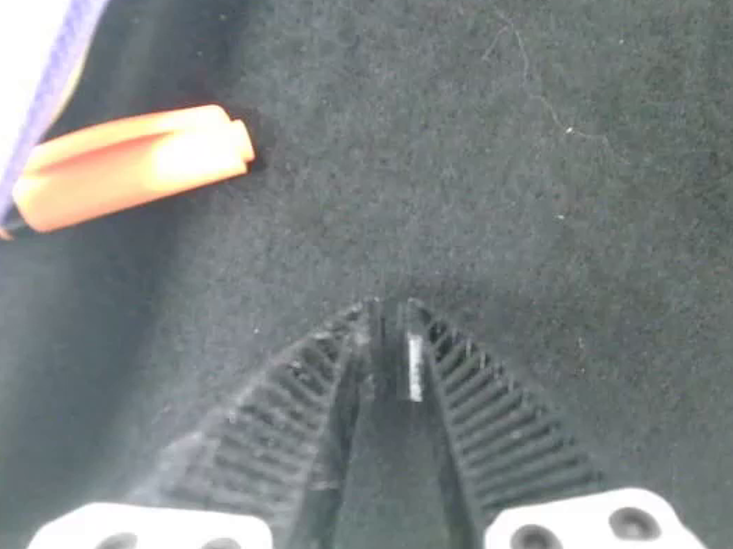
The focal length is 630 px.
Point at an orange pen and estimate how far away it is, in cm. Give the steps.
Pixel: (114, 166)
Endpoints: (104, 123), (129, 207)
Size in pixels = sqrt((129 - 104)^2 + (207 - 123)^2) = 88 px
Actual size ≈ 1.8 cm
Depth = focal length * actual size / size in pixels = 630 * 1.8 / 88 = 12.9 cm
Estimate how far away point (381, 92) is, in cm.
14.8
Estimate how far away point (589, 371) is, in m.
0.157
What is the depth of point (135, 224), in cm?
13.9
